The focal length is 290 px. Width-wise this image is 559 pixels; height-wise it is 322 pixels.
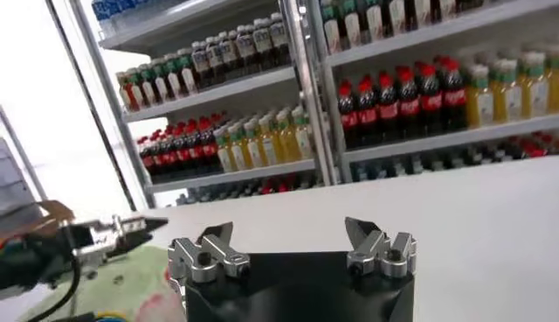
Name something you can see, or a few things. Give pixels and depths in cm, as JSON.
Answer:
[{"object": "shirt", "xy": [131, 285], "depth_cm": 48.8}]

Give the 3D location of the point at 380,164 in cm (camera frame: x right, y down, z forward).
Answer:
(42.5, 0.2, 126.1)

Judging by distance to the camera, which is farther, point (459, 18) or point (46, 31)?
point (46, 31)

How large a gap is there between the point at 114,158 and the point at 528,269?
57.95 inches

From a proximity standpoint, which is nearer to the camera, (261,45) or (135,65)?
(261,45)

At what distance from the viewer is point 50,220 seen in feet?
8.317

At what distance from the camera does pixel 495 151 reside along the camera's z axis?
1.073 metres

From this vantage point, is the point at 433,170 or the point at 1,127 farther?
the point at 1,127

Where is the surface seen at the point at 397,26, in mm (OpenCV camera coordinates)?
(388, -463, 970)

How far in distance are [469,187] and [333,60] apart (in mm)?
688

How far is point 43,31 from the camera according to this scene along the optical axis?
2088mm

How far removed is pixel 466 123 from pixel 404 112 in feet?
0.690

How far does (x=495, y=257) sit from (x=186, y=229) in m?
0.560

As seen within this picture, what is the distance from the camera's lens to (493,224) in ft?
1.309

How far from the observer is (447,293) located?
1.030ft

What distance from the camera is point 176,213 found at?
763mm

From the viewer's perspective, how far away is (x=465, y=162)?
1104 mm

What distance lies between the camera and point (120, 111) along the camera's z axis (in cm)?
214.4
